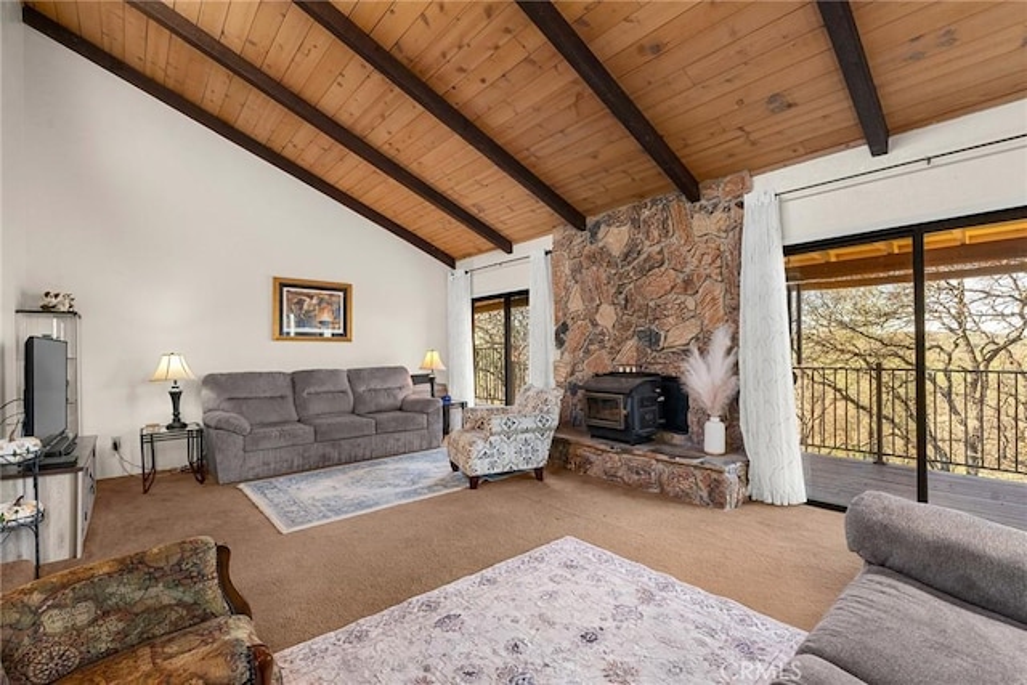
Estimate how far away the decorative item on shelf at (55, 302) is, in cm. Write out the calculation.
Opposite edges: (41, 299), (75, 303)
Physical span ≈ 27.7 cm
Span in pixels = √((75 - 41)² + (303 - 299)²) = 34 px
Focal length ≈ 470 px
Distance from the camera = focal length × physical span / span in pixels = 470 × 27.7 / 34 = 382.9 cm
